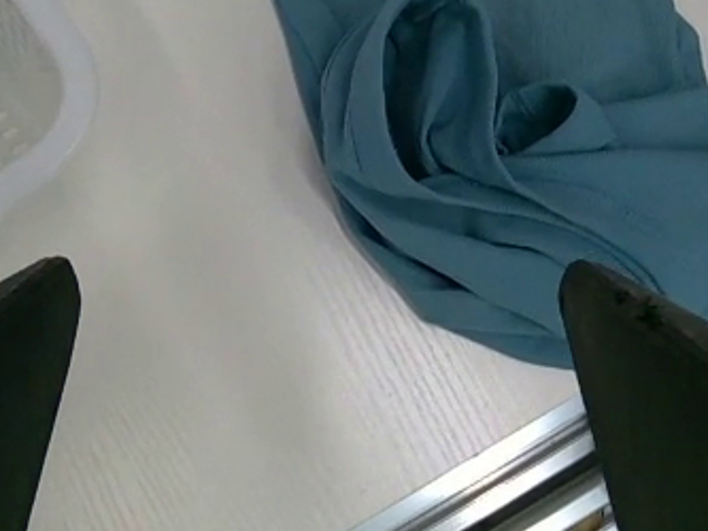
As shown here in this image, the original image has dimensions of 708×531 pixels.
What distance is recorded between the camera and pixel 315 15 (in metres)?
0.40

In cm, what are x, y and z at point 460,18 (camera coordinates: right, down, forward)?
(4.8, -11.2, 36.8)

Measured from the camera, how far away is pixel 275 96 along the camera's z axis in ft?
1.32

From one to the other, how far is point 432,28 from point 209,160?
124mm

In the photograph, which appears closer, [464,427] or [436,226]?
[436,226]

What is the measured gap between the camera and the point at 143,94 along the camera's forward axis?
39.7 centimetres

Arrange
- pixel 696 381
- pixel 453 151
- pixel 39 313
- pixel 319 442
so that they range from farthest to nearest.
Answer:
pixel 319 442 → pixel 453 151 → pixel 39 313 → pixel 696 381

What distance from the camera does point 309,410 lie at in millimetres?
392

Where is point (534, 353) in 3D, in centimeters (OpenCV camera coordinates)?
(8.4, 4.0, 39.4)

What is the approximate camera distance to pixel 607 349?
136 millimetres

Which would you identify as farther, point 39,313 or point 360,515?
point 360,515

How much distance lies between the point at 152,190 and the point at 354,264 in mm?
103

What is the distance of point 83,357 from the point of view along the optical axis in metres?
0.38

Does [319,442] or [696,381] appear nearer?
[696,381]

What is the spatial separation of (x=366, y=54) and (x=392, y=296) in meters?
0.12

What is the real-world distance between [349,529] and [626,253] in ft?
0.57

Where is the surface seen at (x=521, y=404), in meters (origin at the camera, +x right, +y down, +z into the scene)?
(0.079, 0.065, 0.402)

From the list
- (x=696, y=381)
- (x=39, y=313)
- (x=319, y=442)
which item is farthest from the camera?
(x=319, y=442)

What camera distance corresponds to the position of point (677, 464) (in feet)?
0.36

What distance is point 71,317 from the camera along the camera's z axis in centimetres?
15.3

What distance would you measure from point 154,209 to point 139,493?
13.0cm

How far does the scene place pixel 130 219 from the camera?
0.39 metres

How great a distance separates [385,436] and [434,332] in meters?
0.05
